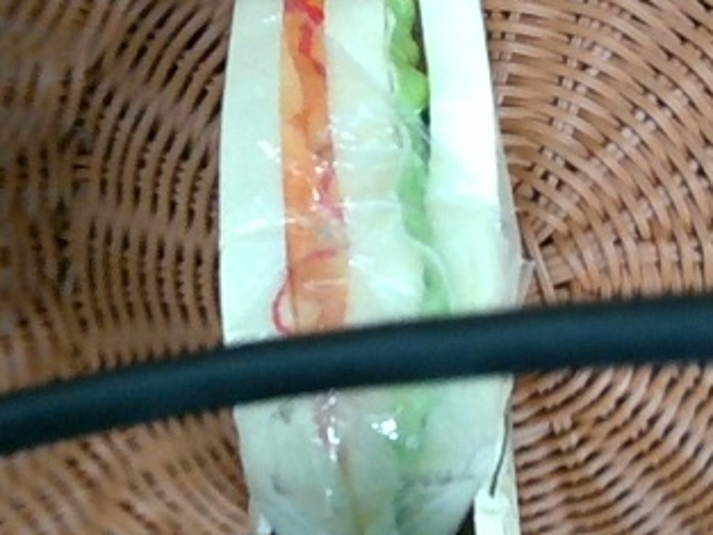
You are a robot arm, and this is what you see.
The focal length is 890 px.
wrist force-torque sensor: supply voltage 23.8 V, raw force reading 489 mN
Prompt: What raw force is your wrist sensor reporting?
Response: 489 mN

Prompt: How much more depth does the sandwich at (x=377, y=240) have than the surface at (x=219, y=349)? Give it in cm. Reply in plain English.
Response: Relative to the surface at (x=219, y=349), the sandwich at (x=377, y=240) is further back by 2.3 cm.

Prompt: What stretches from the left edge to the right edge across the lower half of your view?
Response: A thick black cable

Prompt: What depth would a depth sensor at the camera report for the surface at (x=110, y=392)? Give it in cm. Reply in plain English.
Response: The camera is separated from the surface at (x=110, y=392) by 11.7 cm.

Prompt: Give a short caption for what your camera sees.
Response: Wrapped sandwich in a wicker basket

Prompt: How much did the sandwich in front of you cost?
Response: Can't tell; no price is visible

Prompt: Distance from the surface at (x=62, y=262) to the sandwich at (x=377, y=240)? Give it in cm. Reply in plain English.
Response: Measured point to point, the sandwich at (x=377, y=240) and the surface at (x=62, y=262) are 12.7 cm apart.

